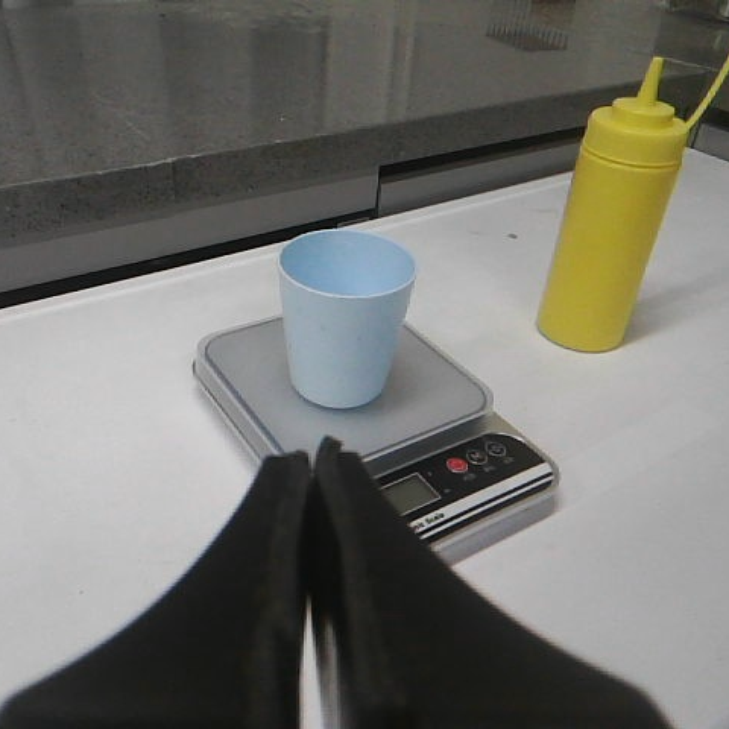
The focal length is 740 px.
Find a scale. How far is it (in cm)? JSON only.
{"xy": [454, 470], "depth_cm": 41.4}
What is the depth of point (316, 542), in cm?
10.8
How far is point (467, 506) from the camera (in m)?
0.392
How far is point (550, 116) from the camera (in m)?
0.804
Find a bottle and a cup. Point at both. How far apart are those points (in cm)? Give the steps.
Bottle: pixel (631, 158), depth ≈ 47.2 cm
Cup: pixel (347, 280), depth ≈ 44.6 cm
Gap across the image ≈ 19.6 cm
Depth gap = 47.2 - 44.6 = 2.6 cm
Total distance = √(gap across the image² + depth gap²) = √(19.6² + 2.6²) = 19.8 cm
